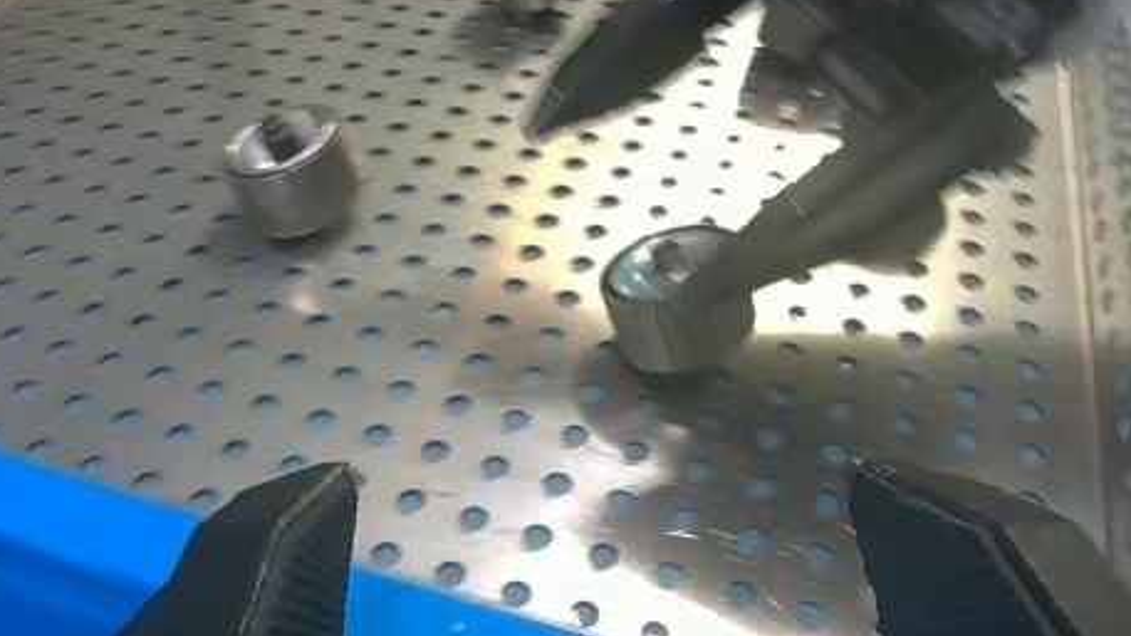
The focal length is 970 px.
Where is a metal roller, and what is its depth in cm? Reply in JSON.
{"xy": [666, 335], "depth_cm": 22.5}
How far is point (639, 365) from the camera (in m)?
0.237
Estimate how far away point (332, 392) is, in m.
0.243
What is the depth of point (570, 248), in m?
0.278
